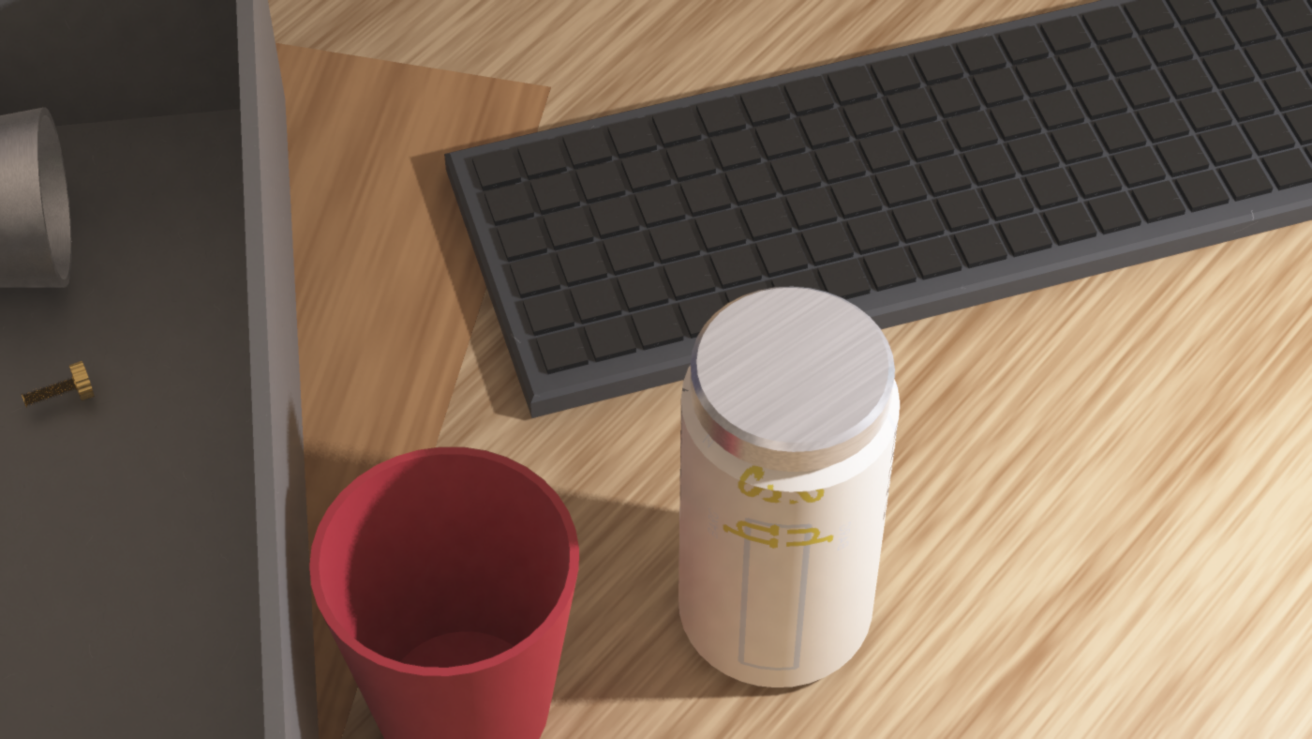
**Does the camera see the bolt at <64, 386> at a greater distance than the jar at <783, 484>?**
yes

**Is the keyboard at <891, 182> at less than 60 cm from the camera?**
no

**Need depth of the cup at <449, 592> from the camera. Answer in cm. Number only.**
89.3

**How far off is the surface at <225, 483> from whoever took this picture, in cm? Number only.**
94.8

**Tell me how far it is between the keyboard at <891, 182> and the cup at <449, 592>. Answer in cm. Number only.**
25.7

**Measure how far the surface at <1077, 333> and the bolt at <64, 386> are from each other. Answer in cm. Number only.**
39.1

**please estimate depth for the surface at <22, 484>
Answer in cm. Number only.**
94.8

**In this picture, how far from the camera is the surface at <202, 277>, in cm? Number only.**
100.6

